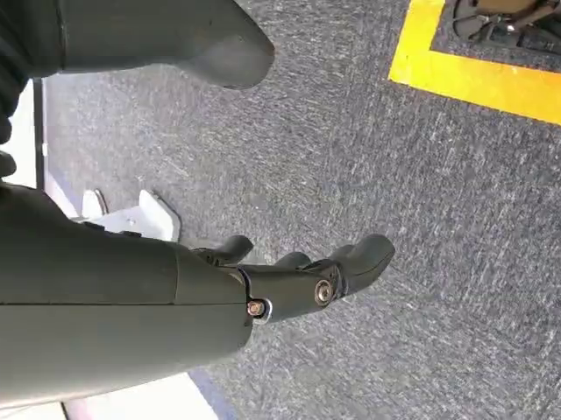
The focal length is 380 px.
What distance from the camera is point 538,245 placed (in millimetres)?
518

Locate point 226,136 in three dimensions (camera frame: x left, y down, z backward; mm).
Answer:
(149, -202, -1054)

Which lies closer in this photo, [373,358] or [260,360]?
[373,358]

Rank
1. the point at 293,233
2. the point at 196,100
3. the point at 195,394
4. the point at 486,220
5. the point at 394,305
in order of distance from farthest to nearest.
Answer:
the point at 195,394, the point at 196,100, the point at 293,233, the point at 394,305, the point at 486,220

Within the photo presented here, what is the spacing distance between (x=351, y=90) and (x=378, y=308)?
425mm

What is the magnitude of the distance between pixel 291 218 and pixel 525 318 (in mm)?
500

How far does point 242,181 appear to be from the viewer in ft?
3.350

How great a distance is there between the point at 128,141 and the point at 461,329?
4.674 feet

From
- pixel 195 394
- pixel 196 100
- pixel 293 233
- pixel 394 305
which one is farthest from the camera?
pixel 195 394

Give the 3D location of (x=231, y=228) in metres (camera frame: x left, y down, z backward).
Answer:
(0.138, 0.054, -1.083)

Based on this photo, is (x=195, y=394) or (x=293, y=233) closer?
(x=293, y=233)

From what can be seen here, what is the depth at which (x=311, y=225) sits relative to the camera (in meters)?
0.842

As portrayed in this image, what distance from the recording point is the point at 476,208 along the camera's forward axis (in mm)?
575

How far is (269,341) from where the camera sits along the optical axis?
1.006 meters

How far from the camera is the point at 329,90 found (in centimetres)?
76.4

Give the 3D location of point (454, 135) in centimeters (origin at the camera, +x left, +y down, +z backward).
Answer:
(-27.2, -11.7, -58.6)

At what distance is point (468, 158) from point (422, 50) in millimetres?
193

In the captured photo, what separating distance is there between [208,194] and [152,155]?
41.3cm

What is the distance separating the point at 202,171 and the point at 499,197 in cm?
84.4

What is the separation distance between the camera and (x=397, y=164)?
0.667 m

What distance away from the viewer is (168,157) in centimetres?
132.9

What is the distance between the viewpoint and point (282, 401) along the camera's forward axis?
997mm
